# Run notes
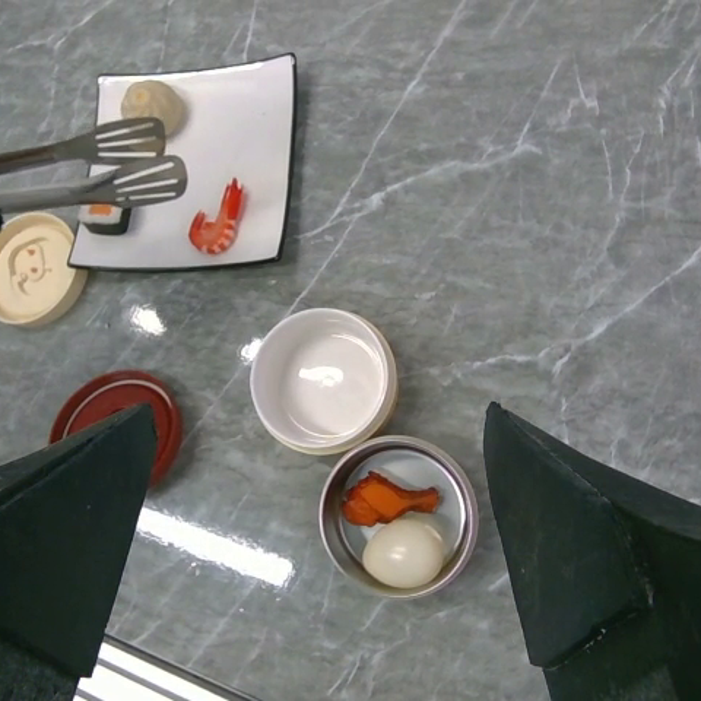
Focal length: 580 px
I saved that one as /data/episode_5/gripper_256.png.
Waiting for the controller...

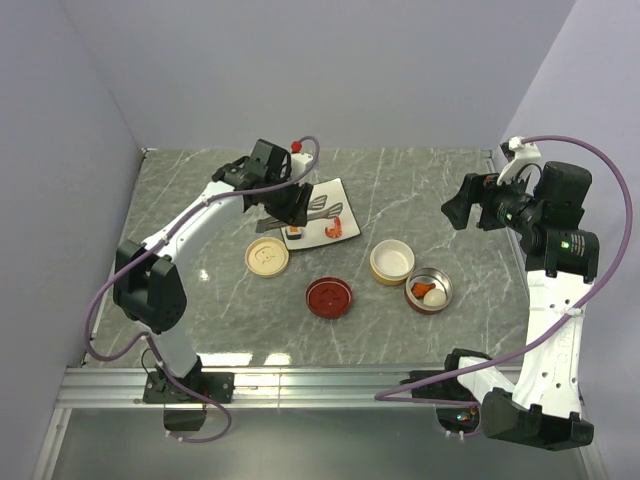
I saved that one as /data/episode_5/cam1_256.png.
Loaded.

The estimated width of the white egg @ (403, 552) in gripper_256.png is 58 mm.
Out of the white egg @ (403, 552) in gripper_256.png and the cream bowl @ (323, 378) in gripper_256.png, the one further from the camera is the cream bowl.
